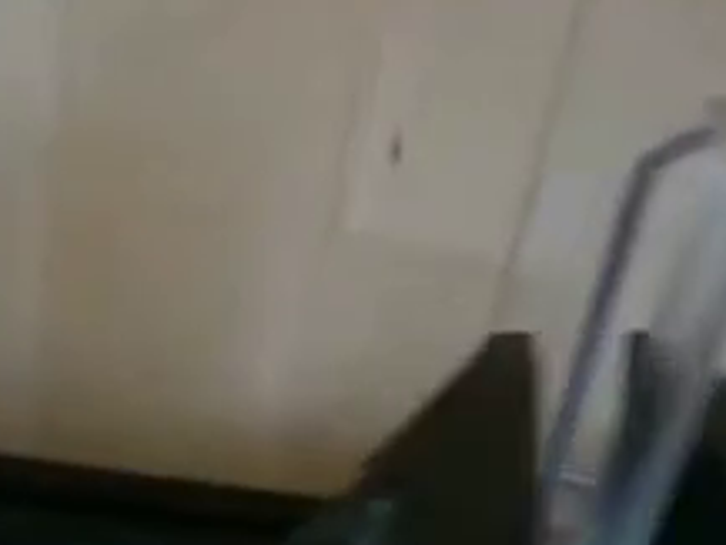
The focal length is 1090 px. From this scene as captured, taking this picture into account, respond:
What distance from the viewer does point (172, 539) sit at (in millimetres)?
197

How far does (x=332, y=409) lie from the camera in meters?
0.21

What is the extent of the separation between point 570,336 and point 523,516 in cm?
12.7

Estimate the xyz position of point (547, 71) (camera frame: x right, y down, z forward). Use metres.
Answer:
(0.030, -0.033, 0.175)

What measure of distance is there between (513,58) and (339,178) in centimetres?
3.6

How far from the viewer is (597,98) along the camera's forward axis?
17.7 cm

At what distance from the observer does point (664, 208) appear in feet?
0.61

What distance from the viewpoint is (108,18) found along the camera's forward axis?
0.17 m

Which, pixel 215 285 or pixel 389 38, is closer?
pixel 389 38

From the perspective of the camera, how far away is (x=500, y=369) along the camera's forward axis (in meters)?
0.10

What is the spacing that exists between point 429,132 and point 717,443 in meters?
0.11

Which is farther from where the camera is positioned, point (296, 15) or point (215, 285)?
point (215, 285)

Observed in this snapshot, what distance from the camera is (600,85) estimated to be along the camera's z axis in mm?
176

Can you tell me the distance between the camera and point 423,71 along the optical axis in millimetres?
175

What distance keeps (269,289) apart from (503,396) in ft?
0.36

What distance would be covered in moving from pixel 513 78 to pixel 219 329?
69 millimetres

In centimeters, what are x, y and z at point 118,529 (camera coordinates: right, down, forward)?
(-4.2, 4.5, 19.6)

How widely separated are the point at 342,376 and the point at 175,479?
1.42 inches

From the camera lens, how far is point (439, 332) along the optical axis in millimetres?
199

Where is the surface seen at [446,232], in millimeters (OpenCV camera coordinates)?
(15, -7, 189)
